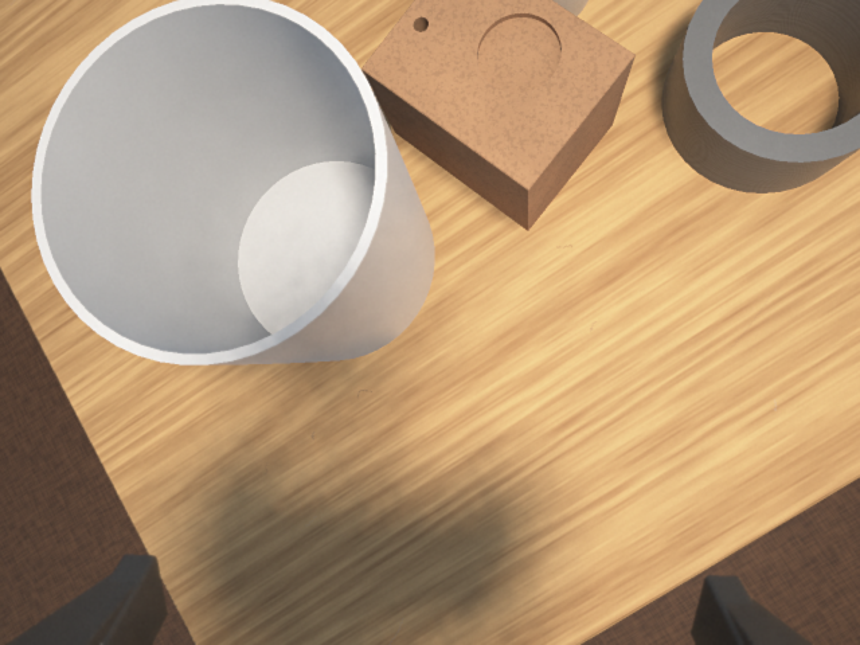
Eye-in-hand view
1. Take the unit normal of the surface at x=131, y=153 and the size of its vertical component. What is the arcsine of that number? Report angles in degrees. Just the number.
2
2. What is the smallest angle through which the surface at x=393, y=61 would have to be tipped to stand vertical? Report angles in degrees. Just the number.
90
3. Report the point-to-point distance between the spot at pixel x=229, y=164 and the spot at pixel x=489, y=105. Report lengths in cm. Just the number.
13.8
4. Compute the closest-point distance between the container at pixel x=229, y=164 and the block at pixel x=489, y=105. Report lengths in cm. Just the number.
1.7
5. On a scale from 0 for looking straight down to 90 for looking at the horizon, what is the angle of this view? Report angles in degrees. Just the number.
10
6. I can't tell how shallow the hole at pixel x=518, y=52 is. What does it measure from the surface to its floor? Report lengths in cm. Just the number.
0.3
